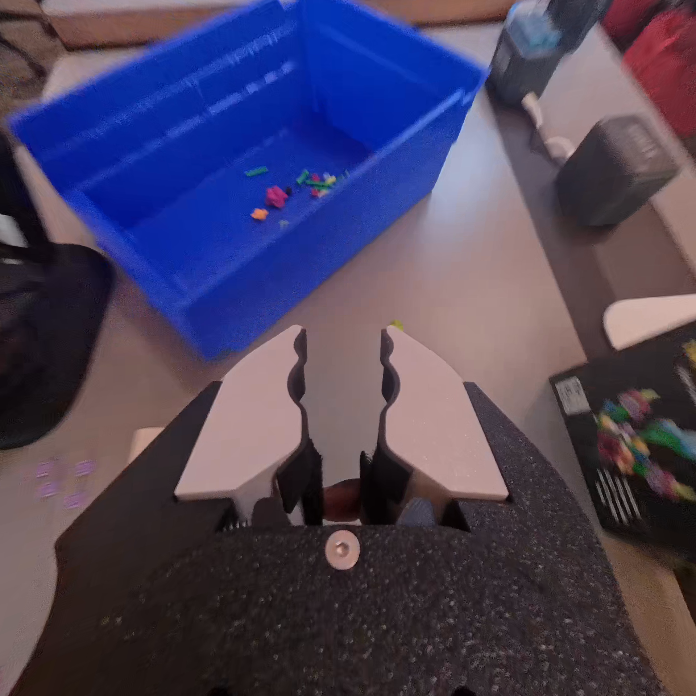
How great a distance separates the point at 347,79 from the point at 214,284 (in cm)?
28.4

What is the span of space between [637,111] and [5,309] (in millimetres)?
640

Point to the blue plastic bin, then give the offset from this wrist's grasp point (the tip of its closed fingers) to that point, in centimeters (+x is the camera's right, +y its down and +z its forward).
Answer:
(396,180), offset (4.0, -12.3, 8.5)

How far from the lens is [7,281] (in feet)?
0.594

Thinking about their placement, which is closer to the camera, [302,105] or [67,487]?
[67,487]

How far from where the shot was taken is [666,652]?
0.178 metres

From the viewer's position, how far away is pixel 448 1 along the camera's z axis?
40.3 cm

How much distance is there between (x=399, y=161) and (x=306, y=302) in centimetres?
13.2

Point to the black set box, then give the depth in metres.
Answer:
(587, 471), 0.209 metres

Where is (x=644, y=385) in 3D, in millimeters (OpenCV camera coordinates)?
(166, 21, 163)

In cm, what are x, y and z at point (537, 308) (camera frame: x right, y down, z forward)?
(17.0, -3.6, 26.2)

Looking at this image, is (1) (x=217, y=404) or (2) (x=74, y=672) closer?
(2) (x=74, y=672)

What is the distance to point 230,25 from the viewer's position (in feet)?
0.830

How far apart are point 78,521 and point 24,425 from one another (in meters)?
0.086

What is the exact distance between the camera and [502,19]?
0.429 metres

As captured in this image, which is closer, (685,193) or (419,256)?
(419,256)

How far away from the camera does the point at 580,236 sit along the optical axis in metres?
0.289

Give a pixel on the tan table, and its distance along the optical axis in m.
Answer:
(471, 301), 0.265 m

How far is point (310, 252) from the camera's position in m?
0.211

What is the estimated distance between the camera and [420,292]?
269 millimetres
